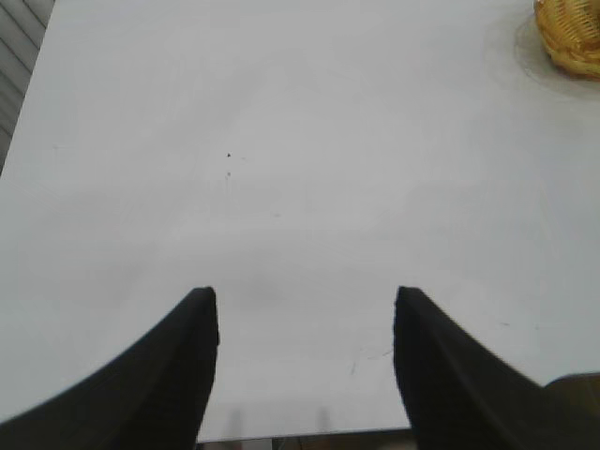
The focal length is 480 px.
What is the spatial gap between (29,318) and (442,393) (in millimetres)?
337

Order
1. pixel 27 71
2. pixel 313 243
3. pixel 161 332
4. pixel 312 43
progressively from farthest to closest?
pixel 27 71 → pixel 312 43 → pixel 313 243 → pixel 161 332

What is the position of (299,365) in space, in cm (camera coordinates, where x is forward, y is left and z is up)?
(31.6, 0.4, -9.9)

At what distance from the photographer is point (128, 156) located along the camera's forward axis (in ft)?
1.325

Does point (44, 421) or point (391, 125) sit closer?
point (44, 421)

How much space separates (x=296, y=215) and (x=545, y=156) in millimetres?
199

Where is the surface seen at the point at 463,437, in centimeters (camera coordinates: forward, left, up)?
(7.7, -2.5, -3.5)

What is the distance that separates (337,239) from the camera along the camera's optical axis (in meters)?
0.356

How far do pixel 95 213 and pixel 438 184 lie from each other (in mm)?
267

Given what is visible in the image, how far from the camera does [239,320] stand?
1.089 feet

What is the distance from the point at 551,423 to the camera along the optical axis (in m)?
0.067

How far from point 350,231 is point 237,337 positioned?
4.34 inches

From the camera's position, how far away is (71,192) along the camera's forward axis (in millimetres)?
390

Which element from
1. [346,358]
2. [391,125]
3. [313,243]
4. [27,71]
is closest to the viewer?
[346,358]

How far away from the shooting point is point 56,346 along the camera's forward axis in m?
0.331

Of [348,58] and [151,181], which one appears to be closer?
[151,181]

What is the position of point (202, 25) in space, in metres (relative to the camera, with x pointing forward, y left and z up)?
(0.473, 0.101, 0.182)

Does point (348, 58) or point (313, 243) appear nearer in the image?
point (313, 243)

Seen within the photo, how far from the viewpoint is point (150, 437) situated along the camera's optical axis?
7.5 centimetres

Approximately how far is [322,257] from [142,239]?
0.136 meters

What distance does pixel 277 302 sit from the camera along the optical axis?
0.336 m

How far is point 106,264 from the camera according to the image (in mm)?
357

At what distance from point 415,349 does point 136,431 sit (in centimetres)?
5.9
